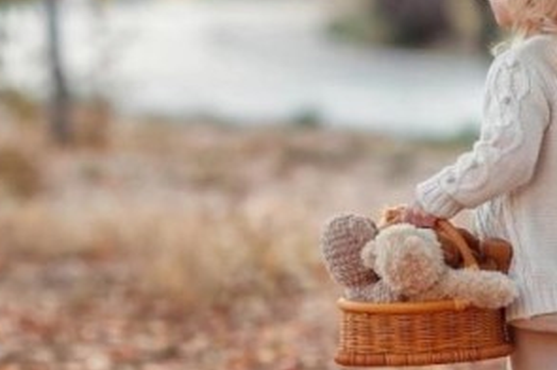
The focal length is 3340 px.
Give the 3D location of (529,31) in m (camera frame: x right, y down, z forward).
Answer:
(0.59, -0.36, 7.83)

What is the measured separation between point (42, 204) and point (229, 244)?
9.52ft

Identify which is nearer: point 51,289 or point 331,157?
point 51,289

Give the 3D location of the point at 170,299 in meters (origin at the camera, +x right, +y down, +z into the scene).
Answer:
(-0.46, 0.49, 14.37)

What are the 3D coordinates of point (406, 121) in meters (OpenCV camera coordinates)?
(0.97, -0.48, 25.22)

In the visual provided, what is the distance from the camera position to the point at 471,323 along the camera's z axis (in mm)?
7767

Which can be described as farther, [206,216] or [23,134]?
[23,134]

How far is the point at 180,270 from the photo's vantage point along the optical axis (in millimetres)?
14494

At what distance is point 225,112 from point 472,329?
19.4 metres

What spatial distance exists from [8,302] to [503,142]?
702 cm

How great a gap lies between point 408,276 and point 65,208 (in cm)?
1011

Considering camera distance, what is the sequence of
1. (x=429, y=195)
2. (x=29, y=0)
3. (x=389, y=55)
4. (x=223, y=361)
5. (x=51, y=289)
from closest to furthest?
(x=429, y=195) → (x=223, y=361) → (x=51, y=289) → (x=29, y=0) → (x=389, y=55)

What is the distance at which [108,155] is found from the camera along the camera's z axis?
2216 cm

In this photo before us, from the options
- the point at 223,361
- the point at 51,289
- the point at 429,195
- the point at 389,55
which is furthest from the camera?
the point at 389,55

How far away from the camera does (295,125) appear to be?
24.8m

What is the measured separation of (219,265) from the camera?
14.6m

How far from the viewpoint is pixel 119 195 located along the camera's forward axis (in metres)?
19.3

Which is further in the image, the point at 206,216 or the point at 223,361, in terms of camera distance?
the point at 206,216

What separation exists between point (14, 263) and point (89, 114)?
7.25 metres

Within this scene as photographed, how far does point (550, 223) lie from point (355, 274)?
0.50 meters

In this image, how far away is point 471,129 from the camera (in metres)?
22.4

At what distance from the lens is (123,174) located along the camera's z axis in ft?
68.2

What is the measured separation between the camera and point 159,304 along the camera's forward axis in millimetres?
14359
